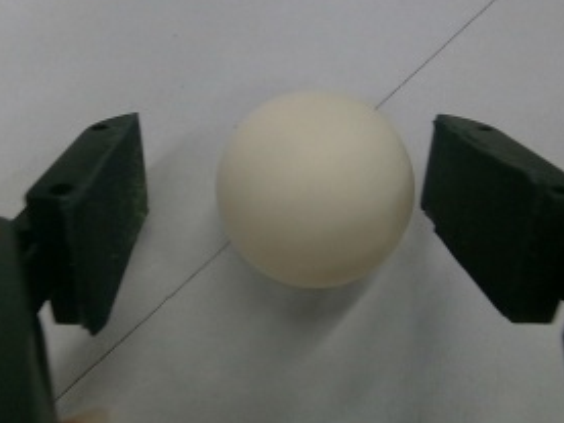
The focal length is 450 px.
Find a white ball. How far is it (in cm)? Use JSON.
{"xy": [315, 176], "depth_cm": 7.5}
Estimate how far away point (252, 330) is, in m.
0.101
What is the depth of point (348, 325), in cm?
10.4
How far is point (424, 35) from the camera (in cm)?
13.0
